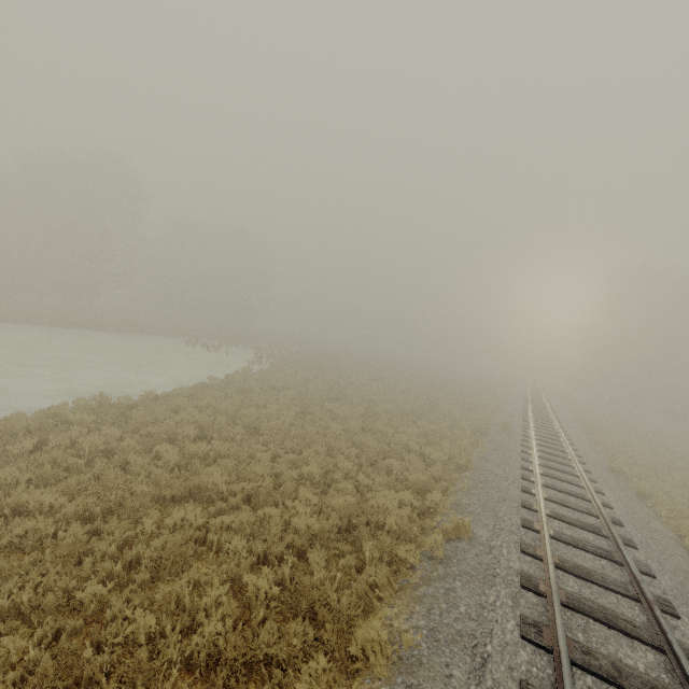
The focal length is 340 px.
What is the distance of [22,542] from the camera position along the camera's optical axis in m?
5.59

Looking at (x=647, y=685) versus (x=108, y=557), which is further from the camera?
(x=108, y=557)

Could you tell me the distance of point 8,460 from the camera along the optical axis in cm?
794

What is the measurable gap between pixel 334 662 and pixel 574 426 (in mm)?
26525

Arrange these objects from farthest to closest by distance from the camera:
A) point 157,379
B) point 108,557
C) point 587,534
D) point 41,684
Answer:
point 157,379
point 587,534
point 108,557
point 41,684

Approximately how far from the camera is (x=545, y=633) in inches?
196

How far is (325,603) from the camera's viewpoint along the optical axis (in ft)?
18.1

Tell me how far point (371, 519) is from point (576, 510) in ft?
20.4

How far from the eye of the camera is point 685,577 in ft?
25.0

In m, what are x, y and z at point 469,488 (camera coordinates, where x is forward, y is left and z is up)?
(10.39, -3.78, -4.33)

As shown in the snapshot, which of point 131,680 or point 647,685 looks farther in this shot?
point 647,685

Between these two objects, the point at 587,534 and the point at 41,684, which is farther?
the point at 587,534

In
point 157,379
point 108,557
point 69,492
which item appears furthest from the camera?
point 157,379

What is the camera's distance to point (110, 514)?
6902 millimetres

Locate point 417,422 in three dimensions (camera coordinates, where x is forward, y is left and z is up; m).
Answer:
(17.62, -3.72, -3.99)

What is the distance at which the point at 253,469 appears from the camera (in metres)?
9.20

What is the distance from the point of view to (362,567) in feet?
22.1
